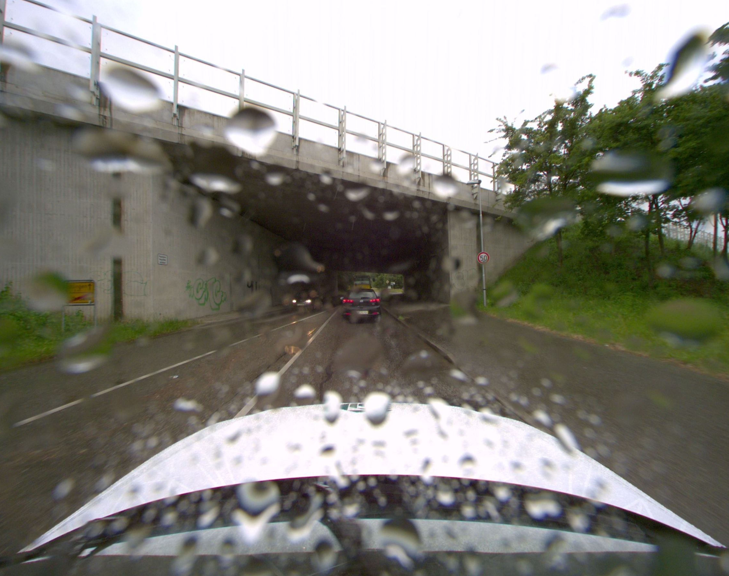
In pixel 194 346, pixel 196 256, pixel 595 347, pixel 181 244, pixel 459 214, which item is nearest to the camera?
pixel 595 347

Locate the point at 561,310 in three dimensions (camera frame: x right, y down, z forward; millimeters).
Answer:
(7029, 774, 11294)

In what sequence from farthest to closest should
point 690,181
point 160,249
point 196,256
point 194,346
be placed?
point 196,256
point 160,249
point 690,181
point 194,346

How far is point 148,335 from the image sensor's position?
390 inches

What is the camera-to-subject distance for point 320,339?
29.5 ft

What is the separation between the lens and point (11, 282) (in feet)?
32.0

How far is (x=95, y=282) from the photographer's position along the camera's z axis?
8884mm

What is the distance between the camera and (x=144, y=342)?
9.43 metres

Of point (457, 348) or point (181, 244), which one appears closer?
point (457, 348)

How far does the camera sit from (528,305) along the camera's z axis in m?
13.3

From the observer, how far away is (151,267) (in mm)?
12880

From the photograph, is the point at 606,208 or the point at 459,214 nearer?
the point at 606,208

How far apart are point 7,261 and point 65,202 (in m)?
2.65

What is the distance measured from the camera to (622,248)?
21.0 m

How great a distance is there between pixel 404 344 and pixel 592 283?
1477cm

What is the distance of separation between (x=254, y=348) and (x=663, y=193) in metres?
15.5

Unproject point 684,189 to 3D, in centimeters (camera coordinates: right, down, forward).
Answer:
(1143, -347, 1131)

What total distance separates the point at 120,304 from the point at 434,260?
880 inches

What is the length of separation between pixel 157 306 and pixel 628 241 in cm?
2778

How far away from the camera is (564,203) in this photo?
15766 mm

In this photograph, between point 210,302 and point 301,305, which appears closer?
point 210,302

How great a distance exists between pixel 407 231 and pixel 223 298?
16281 mm

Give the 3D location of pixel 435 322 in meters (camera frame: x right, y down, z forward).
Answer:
(2.62, 1.26, 11.71)
